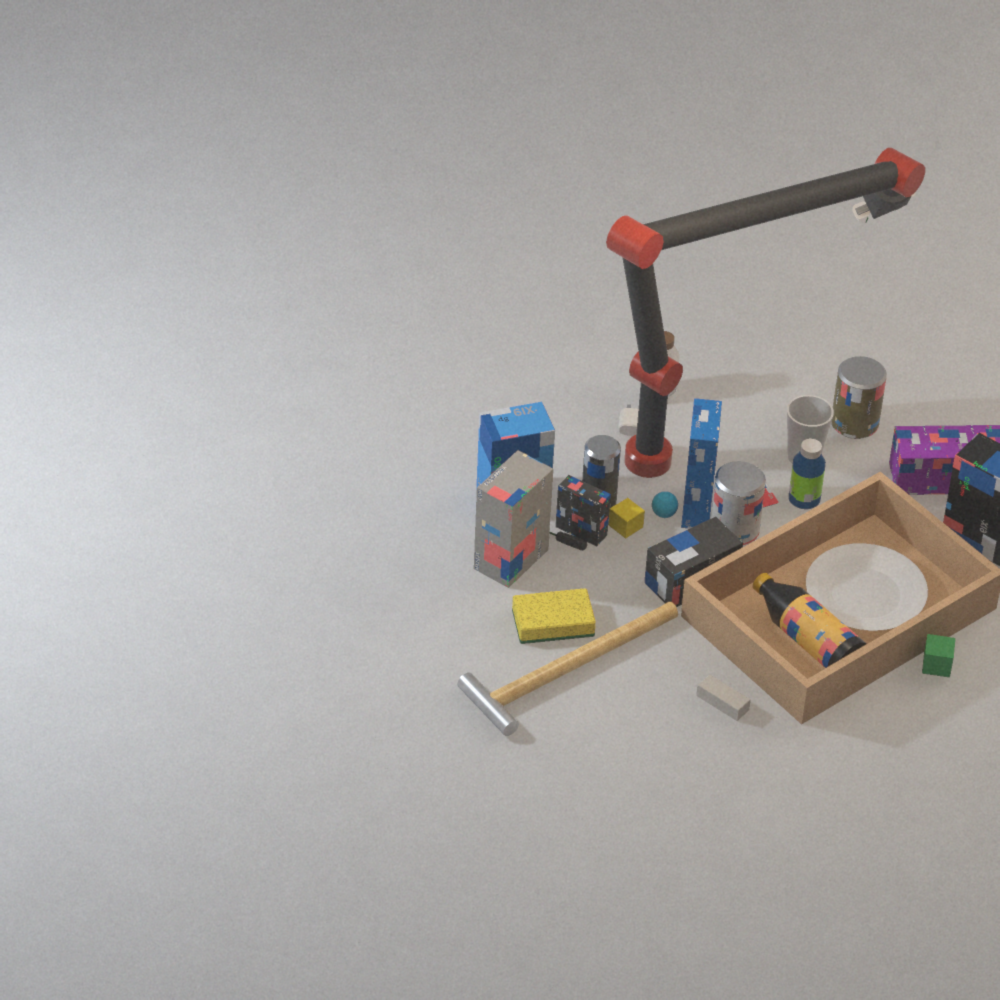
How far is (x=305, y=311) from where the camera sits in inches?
203.27

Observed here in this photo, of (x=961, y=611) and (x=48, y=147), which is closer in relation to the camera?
(x=961, y=611)

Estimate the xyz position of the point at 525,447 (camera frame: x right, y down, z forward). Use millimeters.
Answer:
(37, -76, 4761)

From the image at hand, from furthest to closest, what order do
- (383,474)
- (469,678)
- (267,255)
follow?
(267,255), (383,474), (469,678)

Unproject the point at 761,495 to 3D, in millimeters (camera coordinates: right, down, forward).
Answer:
(380, -7, 4760)

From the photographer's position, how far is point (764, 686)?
4.602 meters

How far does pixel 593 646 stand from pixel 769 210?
2.212 feet

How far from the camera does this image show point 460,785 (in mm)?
4463

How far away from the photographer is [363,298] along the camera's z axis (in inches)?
204.35

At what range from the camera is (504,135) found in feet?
18.064

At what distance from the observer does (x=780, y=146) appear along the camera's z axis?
551.0 centimetres

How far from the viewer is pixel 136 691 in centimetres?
456.8

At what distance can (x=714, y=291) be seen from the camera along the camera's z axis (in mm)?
5232

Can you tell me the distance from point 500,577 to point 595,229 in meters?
0.831

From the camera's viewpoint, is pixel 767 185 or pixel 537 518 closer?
pixel 537 518

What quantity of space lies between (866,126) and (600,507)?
1138 millimetres

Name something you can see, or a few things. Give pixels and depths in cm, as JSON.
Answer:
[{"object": "hammer", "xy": [557, 668], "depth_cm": 459.4}, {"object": "sponge", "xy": [553, 616], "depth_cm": 465.7}]

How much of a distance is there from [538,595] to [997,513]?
67.9 centimetres
